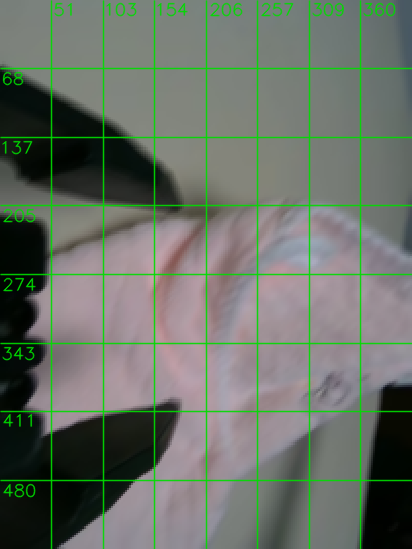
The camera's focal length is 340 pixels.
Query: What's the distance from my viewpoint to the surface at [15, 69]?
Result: Looks like 142 millimetres.
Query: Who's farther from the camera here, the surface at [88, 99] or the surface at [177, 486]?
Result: The surface at [177, 486] lies farther out.
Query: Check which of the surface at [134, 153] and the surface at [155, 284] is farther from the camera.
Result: The surface at [155, 284], I'd say.
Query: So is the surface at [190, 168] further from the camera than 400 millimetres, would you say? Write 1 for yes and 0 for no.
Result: 0
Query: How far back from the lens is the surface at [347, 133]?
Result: It's roughly 449 millimetres from the lens.
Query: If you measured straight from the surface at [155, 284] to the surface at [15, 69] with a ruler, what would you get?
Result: Roughly 118 millimetres.
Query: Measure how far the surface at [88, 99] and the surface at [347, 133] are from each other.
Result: About 391 millimetres apart.
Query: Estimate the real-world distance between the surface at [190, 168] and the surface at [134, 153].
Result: Looks like 142 millimetres.
